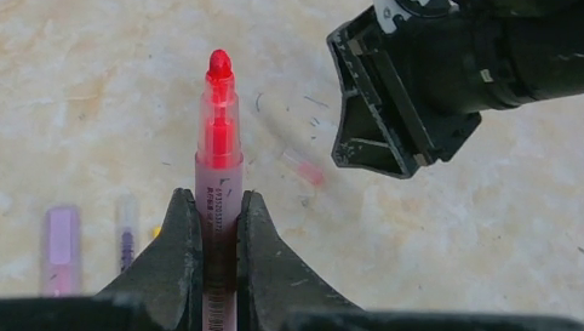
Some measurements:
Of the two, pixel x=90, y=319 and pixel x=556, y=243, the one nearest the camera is pixel x=90, y=319.
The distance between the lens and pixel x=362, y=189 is 0.461 metres.
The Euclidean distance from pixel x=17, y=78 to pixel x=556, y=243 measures 0.489 metres.
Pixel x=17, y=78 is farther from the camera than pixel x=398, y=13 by 0.127 metres.
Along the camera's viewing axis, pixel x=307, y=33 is 0.525 metres out.
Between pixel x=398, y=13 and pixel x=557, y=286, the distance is 0.295 metres.
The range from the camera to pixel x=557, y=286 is 0.466 metres.
